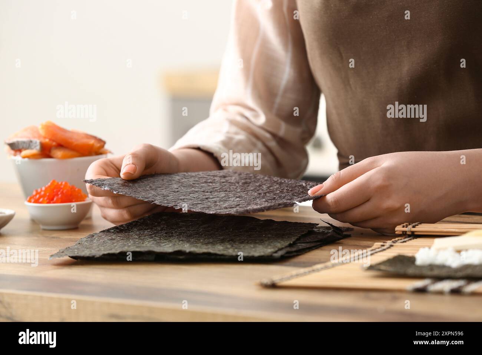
Q: From where this photo was taken, how far away is the white bowl at pixel (x=51, y=171) in millimeters?
A: Approx. 924 millimetres
Q: Say how far the white bowl at pixel (x=51, y=171) is from the salmon slice at pixel (x=72, y=139). [millimeters]
A: Approx. 44 millimetres
Q: Camera-to-salmon slice at pixel (x=72, y=139) range in millimeters?
A: Approx. 924 millimetres
Q: How much distance separates the camera from the spot at pixel (x=355, y=113) in millimeters?
A: Approx. 1021 millimetres
Q: Estimate the real-world distance between the spot at pixel (x=129, y=303) and the spot at pixel (x=252, y=53). [millimeters]
A: Approx. 563 millimetres
Q: Tell me how far into the scene the spot at pixel (x=252, y=53) sits, measured from the camera. [millimeters]
A: Approx. 1063 millimetres
Q: At what distance from the camera does the spot at pixel (x=465, y=261) appear in millimeters?
A: Approx. 586 millimetres
